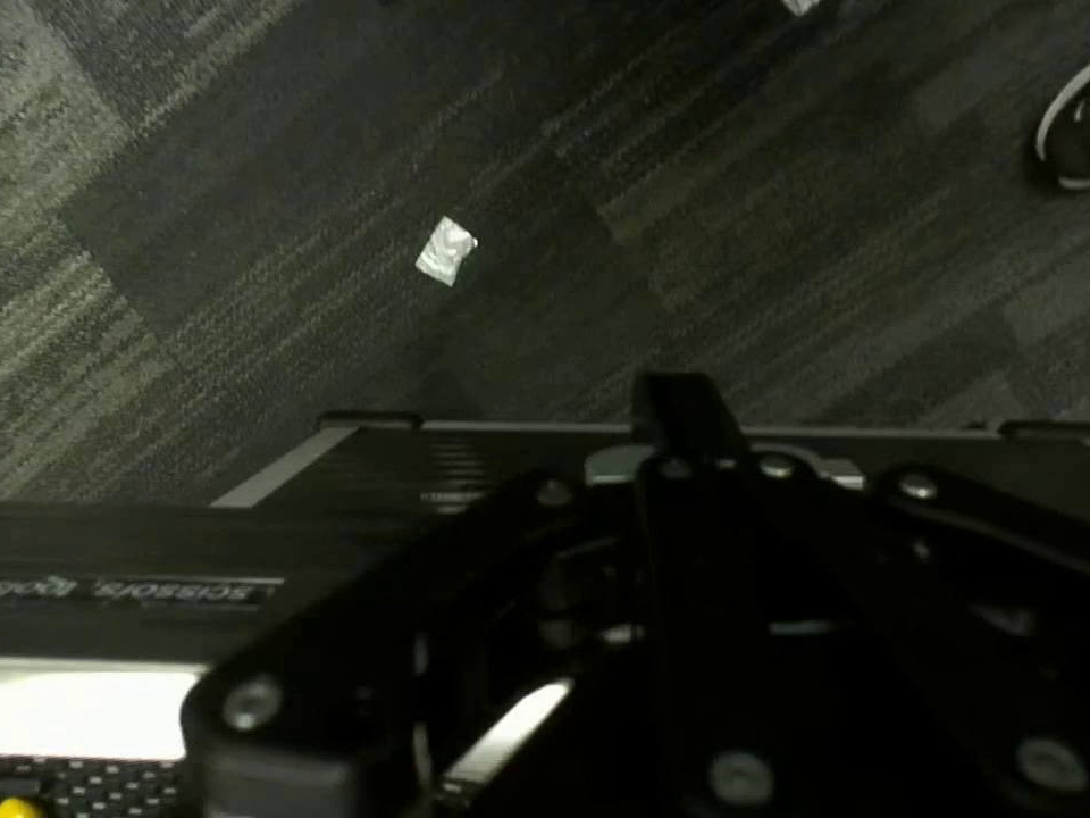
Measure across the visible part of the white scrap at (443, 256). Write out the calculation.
Physical size ~ 6.9 cm
Endpoints: (431, 277), (461, 226)
Size in the image = sqrt((461 - 431)**2 + (277 - 226)**2) = 59 px
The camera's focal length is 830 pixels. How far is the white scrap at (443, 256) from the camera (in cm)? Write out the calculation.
Distance = focal length * physical size / size in the image = 830 * 6.9 / 59 = 97.1 cm
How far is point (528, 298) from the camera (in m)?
0.985
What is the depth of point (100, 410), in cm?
106.5
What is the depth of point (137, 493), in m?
1.086
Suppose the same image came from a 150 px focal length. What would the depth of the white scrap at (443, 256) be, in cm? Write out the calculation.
Distance = focal length * physical size / size in the image = 150 * 6.9 / 59 = 17.5 cm
